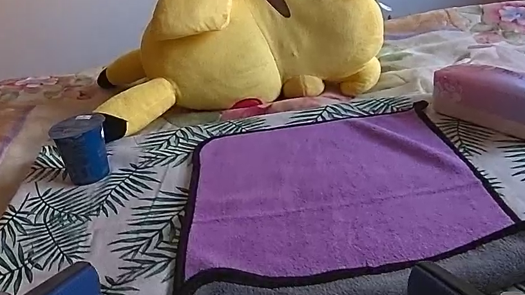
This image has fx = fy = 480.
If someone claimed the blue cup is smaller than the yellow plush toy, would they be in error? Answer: no
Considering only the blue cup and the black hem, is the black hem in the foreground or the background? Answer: the foreground
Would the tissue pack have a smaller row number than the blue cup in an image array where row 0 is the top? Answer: yes
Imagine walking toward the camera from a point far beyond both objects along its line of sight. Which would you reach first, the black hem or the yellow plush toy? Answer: the yellow plush toy
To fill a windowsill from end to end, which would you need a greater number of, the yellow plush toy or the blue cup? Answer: the blue cup
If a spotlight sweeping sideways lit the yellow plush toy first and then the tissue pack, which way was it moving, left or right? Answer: right
